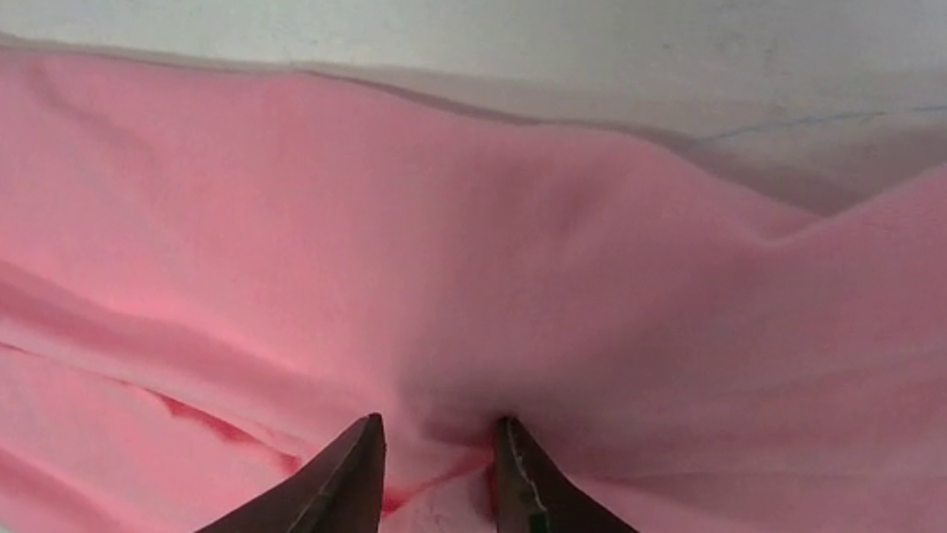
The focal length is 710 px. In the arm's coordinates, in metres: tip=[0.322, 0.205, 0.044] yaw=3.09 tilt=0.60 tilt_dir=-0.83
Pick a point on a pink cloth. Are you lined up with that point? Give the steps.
Pink cloth: pixel (166, 274)
Going straight down, the gripper lands at: (470, 401)
Gap right in the image: about -0.098 m
Gap up in the image: about 0.012 m
Image right, in the arm's axes = (cos(yaw), sin(yaw)) = (cos(3.09), sin(3.09)) = (-0.999, 0.052)
Image up, in the arm's axes = (-sin(yaw), cos(yaw)) = (-0.052, -0.999)
Move = gap right * image right + gap up * image up = -0.098 * (-0.999, 0.052) + 0.012 * (-0.052, -0.999) = (0.097, -0.017) m
Target = tip + move = (0.322, 0.205) + (0.097, -0.017) = (0.419, 0.188) m
Distance to move = sqrt(0.097^2 + (-0.017)^2) = 0.098 m
Lined up (within 0.02 m)? 0.098 >= 0.02, so no
